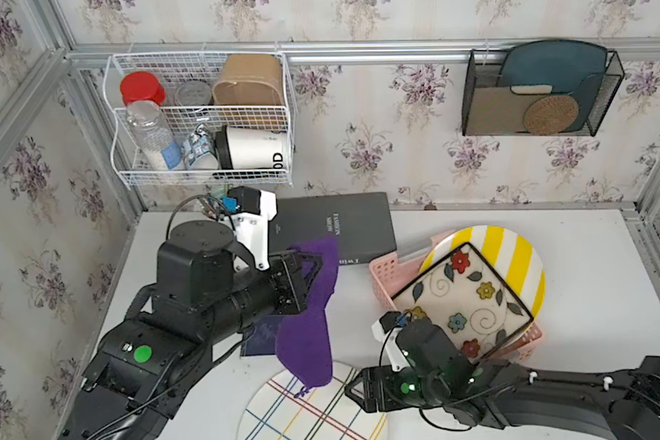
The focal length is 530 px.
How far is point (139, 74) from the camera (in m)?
0.944
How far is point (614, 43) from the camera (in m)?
0.977
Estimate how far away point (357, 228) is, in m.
1.147
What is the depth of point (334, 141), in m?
1.151
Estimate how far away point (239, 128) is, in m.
0.972
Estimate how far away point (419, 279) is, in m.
1.046
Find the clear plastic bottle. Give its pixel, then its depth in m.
(151, 137), 0.938 m
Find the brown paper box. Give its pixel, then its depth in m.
(248, 79), 0.890 m
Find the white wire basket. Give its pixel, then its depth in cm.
(180, 119), 95.4 cm
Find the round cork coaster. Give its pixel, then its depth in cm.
(548, 115), 99.2 cm
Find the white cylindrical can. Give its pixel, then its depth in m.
(237, 148), 0.950 m
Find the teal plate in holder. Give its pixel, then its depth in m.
(574, 69), 0.961 m
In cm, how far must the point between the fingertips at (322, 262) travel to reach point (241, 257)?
18.4
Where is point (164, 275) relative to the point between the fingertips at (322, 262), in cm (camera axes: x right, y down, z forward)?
-12.0, 1.0, -20.0
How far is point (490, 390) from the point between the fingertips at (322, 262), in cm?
25.5
